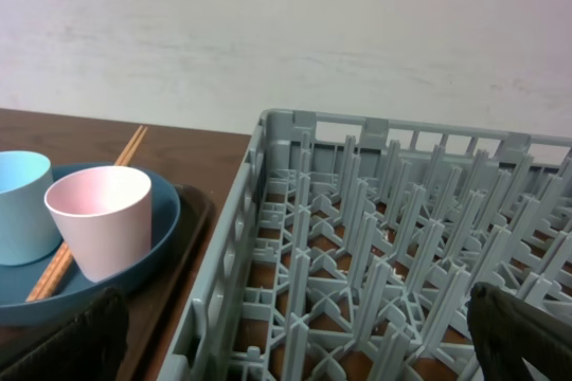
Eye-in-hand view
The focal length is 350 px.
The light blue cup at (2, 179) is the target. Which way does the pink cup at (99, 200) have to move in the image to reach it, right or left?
Left
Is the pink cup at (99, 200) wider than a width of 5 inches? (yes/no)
No
